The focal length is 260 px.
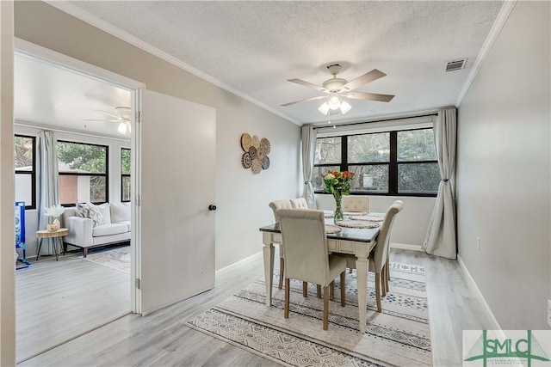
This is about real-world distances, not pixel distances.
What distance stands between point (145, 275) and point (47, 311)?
39.7 inches

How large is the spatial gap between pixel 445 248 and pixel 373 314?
2.51m

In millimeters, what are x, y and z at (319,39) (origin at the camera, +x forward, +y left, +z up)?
(2309, -388, 1258)

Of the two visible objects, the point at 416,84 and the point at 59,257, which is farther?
the point at 59,257

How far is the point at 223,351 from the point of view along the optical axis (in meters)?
1.88

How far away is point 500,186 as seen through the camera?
2061 millimetres

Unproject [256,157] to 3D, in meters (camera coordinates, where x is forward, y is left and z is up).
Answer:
(4.08, 0.29, 0.40)

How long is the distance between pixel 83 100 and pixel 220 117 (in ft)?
6.23

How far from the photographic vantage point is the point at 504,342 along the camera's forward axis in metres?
1.86

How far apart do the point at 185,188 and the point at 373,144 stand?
3769 millimetres

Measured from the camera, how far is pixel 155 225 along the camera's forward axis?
96.5 inches

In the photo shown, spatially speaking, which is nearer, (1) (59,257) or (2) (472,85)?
(2) (472,85)

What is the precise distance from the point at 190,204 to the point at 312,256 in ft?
4.56

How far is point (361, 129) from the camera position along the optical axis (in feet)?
16.6

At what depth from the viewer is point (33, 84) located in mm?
2959

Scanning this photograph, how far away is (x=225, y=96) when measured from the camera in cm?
346

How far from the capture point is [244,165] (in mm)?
3812

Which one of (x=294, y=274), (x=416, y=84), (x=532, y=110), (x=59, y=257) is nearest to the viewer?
(x=532, y=110)

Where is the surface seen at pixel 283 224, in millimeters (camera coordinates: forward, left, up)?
(2215, -69, -347)

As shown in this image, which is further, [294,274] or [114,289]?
[114,289]

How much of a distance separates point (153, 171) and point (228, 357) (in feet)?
5.43

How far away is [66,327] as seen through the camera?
217cm

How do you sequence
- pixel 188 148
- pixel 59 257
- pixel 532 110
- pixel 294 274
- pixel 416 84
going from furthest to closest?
pixel 59 257
pixel 416 84
pixel 188 148
pixel 294 274
pixel 532 110
